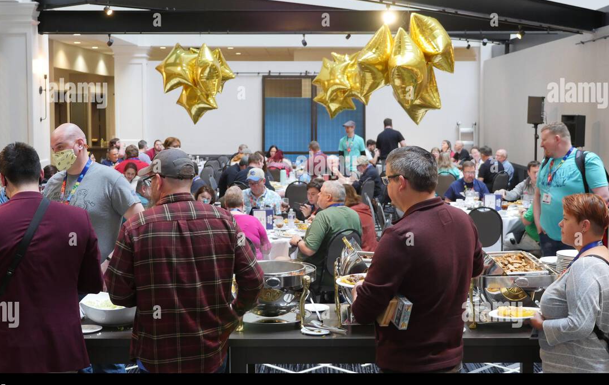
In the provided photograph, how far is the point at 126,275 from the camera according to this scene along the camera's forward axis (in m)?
2.67

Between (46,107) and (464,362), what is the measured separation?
10270 mm

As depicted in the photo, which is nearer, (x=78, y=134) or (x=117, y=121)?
(x=78, y=134)

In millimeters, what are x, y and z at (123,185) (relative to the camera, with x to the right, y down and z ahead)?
(-955, -38, 3752)

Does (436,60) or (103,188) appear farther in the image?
(436,60)

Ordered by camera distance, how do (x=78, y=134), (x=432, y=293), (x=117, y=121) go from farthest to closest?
(x=117, y=121), (x=78, y=134), (x=432, y=293)

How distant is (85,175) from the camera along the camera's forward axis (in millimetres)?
3759

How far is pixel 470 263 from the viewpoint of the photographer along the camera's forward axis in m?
2.70

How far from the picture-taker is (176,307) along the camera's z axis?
270 cm

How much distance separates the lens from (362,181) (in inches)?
401

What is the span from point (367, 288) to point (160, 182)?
895 mm

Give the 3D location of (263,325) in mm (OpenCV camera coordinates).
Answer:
(-187, 604, 3206)

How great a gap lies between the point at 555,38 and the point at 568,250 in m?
10.5

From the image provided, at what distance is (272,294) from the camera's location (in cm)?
320

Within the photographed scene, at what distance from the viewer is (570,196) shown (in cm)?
281

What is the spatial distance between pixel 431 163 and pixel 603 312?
0.88m

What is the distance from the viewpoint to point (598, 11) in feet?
36.1

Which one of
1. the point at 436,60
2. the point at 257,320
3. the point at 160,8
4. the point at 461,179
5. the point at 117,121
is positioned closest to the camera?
the point at 257,320

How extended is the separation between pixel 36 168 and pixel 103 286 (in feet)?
1.91

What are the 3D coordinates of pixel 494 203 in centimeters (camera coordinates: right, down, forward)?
(221, 12, 815)

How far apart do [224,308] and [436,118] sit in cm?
1549

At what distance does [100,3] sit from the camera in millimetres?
9868

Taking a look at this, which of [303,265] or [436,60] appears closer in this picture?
[303,265]
